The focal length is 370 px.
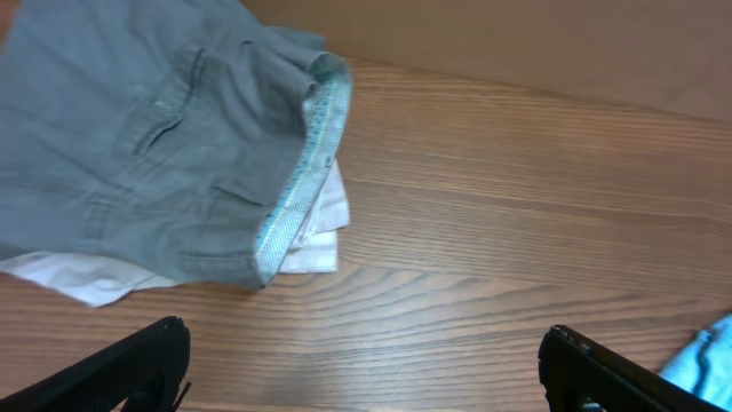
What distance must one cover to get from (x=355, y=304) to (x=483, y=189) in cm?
19.1

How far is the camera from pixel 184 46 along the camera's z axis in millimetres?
301

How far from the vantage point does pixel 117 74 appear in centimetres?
29.7

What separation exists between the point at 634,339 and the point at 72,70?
56.0 cm

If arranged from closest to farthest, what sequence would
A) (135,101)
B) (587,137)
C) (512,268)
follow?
(135,101)
(512,268)
(587,137)

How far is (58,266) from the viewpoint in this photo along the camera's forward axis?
28.9 cm

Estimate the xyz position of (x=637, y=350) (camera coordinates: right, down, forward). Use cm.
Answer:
(27.3, 14.5, 37.0)

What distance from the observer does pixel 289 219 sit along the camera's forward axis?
0.965 feet

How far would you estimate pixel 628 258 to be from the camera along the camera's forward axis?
1.345ft

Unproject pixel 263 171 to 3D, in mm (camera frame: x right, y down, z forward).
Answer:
(-86, -30, 308)

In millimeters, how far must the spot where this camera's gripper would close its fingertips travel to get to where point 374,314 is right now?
254

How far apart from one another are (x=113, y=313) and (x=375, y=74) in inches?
14.16

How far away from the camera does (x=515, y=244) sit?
0.39 metres

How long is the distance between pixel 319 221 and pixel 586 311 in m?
0.29

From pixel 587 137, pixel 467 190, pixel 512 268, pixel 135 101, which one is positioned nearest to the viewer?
pixel 135 101

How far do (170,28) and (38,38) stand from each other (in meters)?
0.10

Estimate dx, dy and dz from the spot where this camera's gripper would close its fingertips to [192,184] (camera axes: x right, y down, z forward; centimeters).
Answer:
(-12.6, -5.0, 17.4)

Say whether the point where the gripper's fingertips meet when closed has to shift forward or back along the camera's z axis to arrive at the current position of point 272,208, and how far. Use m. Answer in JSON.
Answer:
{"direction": "forward", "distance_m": 0.192}

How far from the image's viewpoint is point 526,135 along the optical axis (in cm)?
45.1

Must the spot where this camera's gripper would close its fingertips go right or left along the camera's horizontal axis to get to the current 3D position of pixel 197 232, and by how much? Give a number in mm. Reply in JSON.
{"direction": "left", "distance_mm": 108}

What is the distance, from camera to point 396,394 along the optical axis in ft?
1.04

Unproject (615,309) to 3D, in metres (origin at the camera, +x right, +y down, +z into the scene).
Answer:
(0.259, 0.107, 0.383)

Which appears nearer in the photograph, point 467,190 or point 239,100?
point 239,100

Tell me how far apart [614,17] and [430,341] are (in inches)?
14.39

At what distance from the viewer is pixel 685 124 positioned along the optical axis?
50.6cm

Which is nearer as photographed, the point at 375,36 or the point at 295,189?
the point at 295,189

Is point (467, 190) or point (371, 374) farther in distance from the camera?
point (467, 190)
